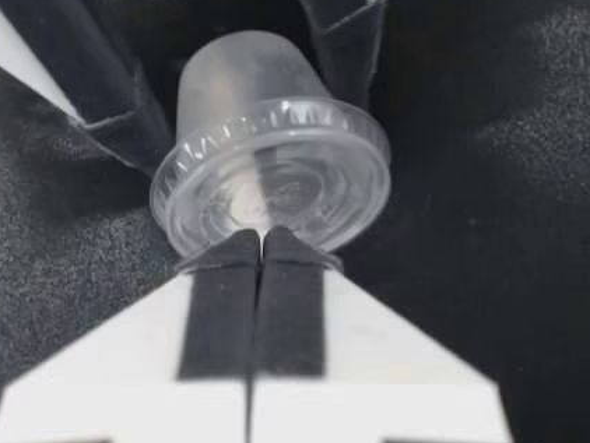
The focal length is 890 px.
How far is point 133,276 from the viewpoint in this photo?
0.202m

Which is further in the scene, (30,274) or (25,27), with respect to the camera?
(30,274)

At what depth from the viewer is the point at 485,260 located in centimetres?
18.8

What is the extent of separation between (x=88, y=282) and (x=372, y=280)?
0.066 metres

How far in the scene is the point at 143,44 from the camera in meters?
0.213

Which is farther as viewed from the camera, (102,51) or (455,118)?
(455,118)

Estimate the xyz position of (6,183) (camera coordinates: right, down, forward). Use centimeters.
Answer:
(-7.0, -0.9, 21.3)

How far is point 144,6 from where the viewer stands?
215 millimetres

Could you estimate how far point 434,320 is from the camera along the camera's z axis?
0.188m

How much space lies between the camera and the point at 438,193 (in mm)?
193

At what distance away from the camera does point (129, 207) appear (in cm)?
20.6

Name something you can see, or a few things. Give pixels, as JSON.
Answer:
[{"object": "ribbed lid", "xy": [269, 186]}]

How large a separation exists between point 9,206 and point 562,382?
131 mm

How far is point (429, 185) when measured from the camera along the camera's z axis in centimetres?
19.3

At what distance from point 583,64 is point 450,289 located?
55 mm

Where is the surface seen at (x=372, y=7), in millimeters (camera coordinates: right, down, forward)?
(13, -37, 157)

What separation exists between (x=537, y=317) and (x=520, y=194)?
0.085ft

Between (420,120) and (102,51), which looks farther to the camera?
(420,120)
